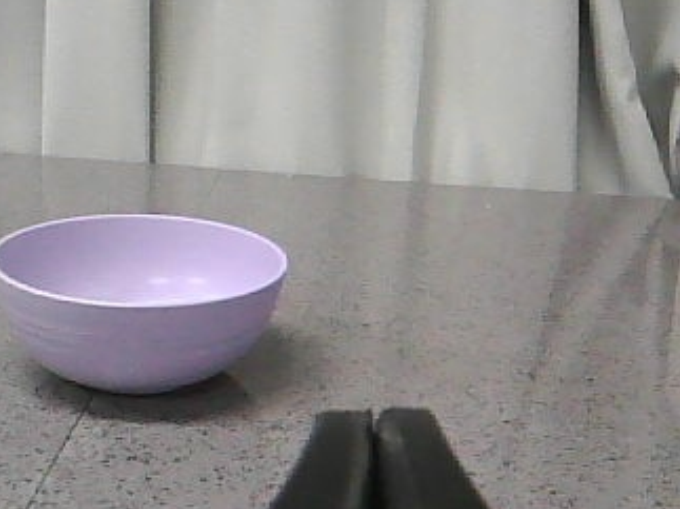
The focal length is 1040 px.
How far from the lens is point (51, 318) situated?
439 millimetres

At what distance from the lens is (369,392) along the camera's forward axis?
19.90 inches

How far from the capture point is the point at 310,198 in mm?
862

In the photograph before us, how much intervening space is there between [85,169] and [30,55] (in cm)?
11.6

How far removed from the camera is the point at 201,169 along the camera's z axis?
93.6 centimetres

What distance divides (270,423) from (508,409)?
4.49 inches

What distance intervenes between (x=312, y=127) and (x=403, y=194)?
0.11 m

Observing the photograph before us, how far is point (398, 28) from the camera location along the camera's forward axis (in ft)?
3.00

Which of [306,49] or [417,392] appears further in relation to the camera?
[306,49]

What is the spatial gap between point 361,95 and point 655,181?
0.28m

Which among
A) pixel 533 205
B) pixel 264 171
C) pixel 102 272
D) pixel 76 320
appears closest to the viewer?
pixel 76 320

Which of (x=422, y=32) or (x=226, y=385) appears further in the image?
(x=422, y=32)

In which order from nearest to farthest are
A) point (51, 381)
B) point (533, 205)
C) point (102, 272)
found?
point (51, 381) → point (102, 272) → point (533, 205)

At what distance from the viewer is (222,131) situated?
944 millimetres

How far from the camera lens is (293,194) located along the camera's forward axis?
86.6cm

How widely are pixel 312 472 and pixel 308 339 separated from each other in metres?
0.47

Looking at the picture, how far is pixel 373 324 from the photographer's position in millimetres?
592

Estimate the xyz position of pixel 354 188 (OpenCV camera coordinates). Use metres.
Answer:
(0.013, -0.057, 0.905)

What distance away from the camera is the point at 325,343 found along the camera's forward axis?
56.0cm

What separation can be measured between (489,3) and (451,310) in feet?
1.26

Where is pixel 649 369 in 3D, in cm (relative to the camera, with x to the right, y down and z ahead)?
(16.4, 6.1, 55.7)

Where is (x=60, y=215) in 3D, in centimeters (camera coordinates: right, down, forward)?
(-20.0, -2.8, 76.4)
